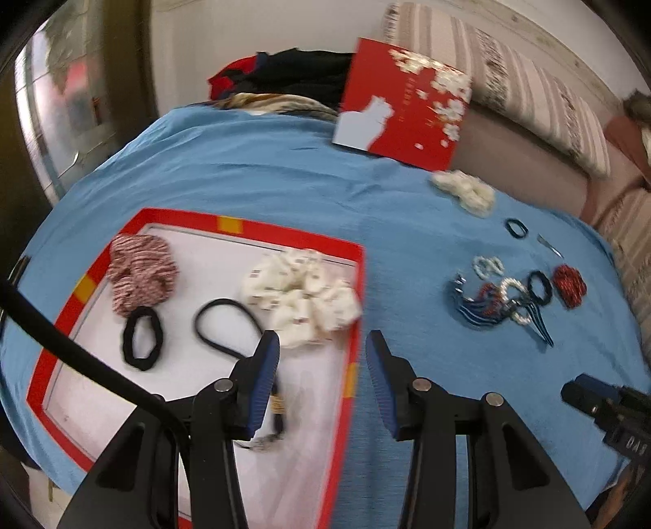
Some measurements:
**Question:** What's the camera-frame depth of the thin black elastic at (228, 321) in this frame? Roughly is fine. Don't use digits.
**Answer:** nineteen centimetres

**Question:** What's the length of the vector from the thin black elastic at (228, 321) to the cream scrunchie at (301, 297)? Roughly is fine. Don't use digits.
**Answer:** six centimetres

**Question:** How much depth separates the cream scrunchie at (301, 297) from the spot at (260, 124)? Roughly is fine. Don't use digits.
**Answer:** twenty-six centimetres

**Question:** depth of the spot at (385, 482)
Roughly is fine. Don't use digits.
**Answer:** thirteen centimetres

